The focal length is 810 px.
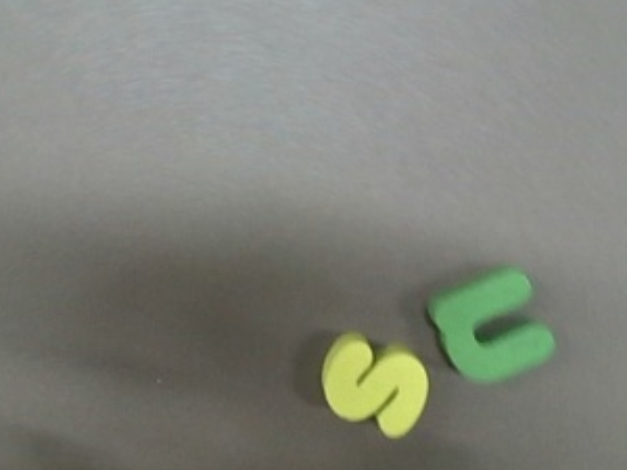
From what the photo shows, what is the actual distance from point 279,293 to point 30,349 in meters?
0.06

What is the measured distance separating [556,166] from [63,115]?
0.12 m

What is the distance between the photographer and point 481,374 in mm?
198

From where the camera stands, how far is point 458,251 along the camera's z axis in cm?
20.1

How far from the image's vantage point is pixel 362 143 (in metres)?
0.20

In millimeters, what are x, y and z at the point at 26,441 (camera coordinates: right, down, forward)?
(-71, 51, 196)

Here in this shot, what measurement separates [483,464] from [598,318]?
0.05m

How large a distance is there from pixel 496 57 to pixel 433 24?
0.056 feet

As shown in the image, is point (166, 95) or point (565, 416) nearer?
point (166, 95)

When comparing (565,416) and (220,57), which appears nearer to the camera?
(220,57)

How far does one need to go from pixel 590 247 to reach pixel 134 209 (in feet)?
0.36

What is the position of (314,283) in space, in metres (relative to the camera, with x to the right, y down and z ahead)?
(0.000, 0.011, 0.198)

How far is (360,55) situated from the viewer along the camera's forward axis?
0.19 meters

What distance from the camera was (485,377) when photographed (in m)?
0.20

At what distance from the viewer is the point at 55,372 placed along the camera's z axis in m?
0.20

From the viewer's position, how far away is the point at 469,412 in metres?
0.21

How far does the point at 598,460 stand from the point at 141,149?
0.451ft

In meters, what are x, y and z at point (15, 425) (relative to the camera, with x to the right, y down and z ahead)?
(-0.073, 0.047, 0.196)

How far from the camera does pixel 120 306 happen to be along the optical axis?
19.4cm

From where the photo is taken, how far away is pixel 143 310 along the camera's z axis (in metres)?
0.20
